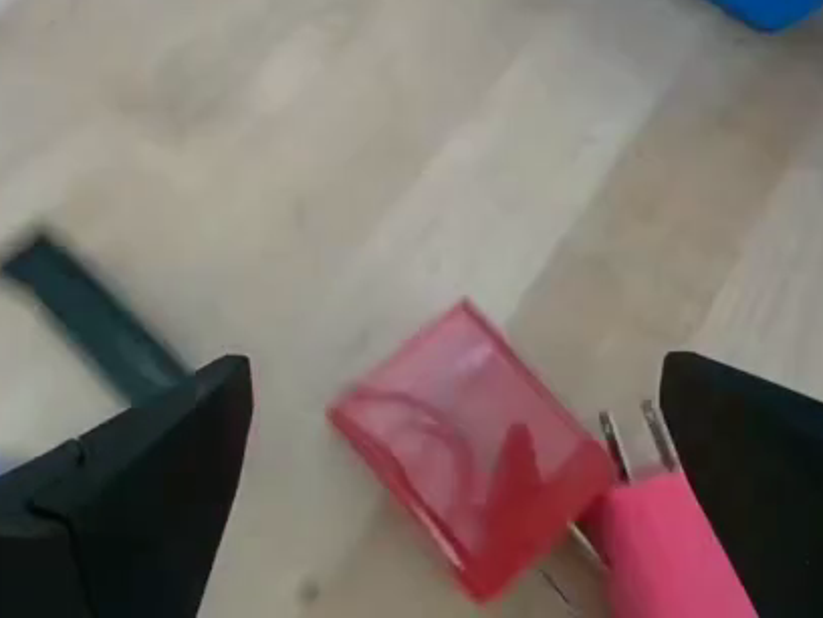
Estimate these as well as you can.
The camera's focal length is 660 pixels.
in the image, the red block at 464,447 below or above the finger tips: below
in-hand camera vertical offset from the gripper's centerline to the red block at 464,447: 35 mm down
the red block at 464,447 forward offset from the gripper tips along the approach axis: 29 mm
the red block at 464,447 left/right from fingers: 6 mm to the right
